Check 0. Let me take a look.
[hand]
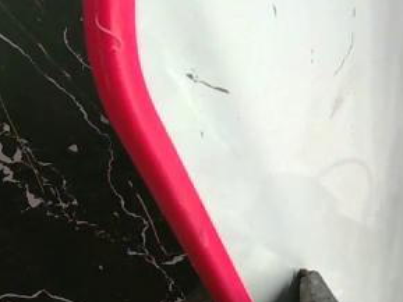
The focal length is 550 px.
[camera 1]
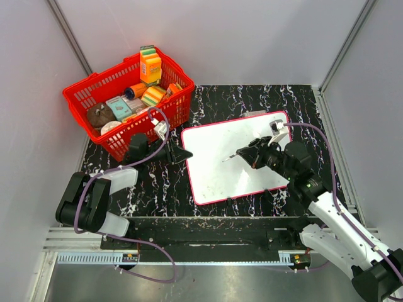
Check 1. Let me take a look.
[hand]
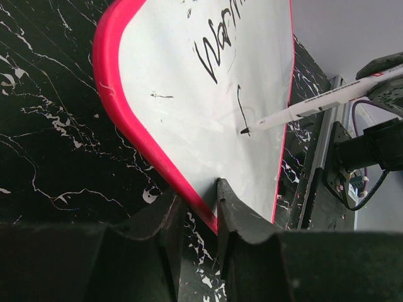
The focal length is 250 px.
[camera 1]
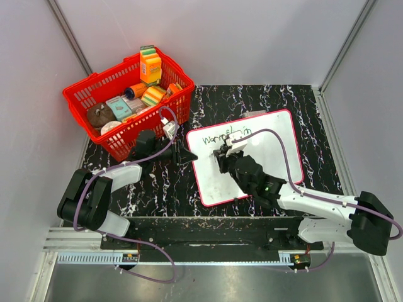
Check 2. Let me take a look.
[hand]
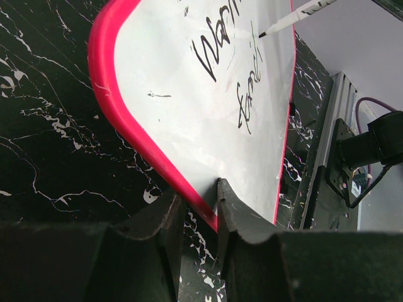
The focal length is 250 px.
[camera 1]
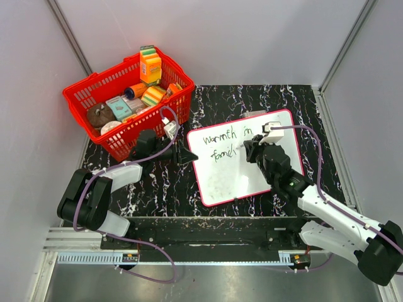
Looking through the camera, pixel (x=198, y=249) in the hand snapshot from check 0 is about 10.0 cm away.
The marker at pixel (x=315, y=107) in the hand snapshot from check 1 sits 14.8 cm from the camera.
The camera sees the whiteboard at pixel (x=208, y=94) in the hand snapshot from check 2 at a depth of 13.1 cm.
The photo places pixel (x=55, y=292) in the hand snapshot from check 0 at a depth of 24.6 cm.
